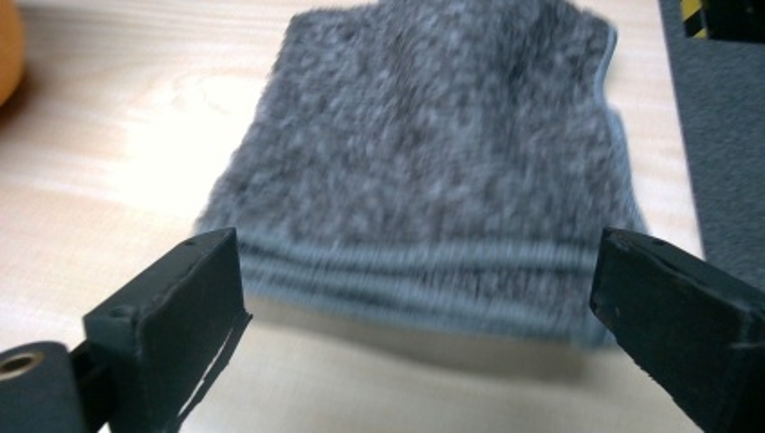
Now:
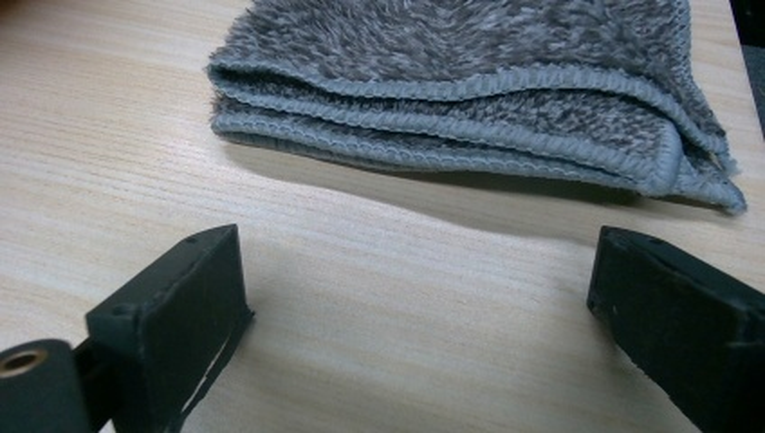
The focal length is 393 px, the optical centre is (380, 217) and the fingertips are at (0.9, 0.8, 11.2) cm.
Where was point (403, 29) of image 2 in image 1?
[364, 181]
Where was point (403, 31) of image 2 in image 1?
[364, 183]
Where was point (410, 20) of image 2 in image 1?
[371, 169]
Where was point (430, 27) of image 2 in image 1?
[388, 179]
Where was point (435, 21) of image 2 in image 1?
[392, 172]
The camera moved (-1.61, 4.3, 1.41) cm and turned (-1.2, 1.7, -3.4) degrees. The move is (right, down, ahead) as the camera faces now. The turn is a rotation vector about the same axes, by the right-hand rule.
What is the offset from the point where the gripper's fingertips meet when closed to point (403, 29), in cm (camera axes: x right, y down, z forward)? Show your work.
Match in image 1: (364, 181)
Lens distortion: small
With the camera's turn undone = (364, 181) rotated by (1.2, -1.7, 3.4) degrees = (355, 171)
Parallax in y = 171 - 29 = 142 px
Pixels from centre = 171 - 217 = -46 px
Depth = (focal length * move down - pixels from centre * move ahead) / parallax = (393 * 4.3 - (-46) * 1.41) / 142 = (1689.9 - (-64.86)) / 142 = 1754.76 / 142 = 12.4 cm
Right of the camera = (x - centre x) * depth / focal length = (403 - 380) * 12.4 / 393 = 0.7 cm
Down from the camera = (y - centre y) * depth / focal length = (29 - 217) * 12.4 / 393 = -5.9 cm
Offset = (right, down, depth) - fingertips = (0.7, -5.9, 12.4) - (0.9, 0.8, 11.2) = (-0.2, -6.7, 1.2) cm
Would the fingertips close on that exact spot? no
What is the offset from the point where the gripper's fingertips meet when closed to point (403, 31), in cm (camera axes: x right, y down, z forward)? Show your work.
Match in image 1: (364, 183)
Lens distortion: small
With the camera's turn undone = (364, 183) rotated by (1.2, -1.7, 3.4) degrees = (355, 173)
Parallax in y = 173 - 31 = 142 px
Pixels from centre = 173 - 217 = -44 px
Depth = (focal length * move down - pixels from centre * move ahead) / parallax = (393 * 4.3 - (-44) * 1.41) / 142 = (1689.9 - (-62.04)) / 142 = 1751.94 / 142 = 12.3 cm
Right of the camera = (x - centre x) * depth / focal length = (403 - 380) * 12.3 / 393 = 0.7 cm
Down from the camera = (y - centre y) * depth / focal length = (31 - 217) * 12.3 / 393 = -5.8 cm
Offset = (right, down, depth) - fingertips = (0.7, -5.8, 12.3) - (0.9, 0.8, 11.2) = (-0.2, -6.6, 1.1) cm
Would the fingertips close on that exact spot? no
